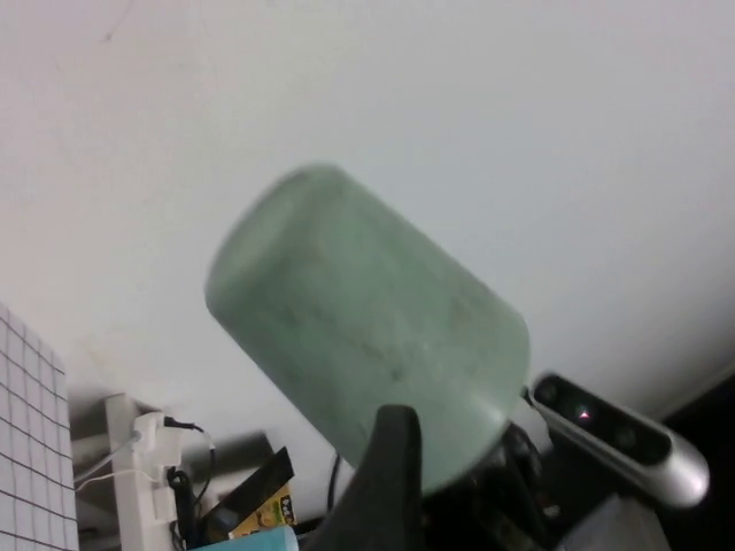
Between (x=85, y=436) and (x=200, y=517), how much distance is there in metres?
0.387

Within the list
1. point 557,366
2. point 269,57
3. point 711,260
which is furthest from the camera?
point 557,366

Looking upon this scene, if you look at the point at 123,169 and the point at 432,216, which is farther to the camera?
the point at 432,216

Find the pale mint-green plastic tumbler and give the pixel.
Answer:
(369,344)

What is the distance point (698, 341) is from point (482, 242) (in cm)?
126.5

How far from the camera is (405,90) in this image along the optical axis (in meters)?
0.689

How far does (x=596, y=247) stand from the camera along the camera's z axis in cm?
119.6

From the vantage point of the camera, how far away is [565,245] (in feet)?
3.766

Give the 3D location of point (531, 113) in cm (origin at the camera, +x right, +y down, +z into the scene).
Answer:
(18.0, -18.9, 78.2)

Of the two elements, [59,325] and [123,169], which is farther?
[59,325]

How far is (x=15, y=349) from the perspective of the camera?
85.8cm

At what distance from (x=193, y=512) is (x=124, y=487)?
0.328 metres

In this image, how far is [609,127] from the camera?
860mm

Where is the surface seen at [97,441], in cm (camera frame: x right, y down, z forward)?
(-47.6, 27.8, 123.0)

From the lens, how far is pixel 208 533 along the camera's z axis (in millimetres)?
1593

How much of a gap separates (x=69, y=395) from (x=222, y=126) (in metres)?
0.687

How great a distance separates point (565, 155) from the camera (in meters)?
0.889

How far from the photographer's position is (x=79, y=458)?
1.221 m
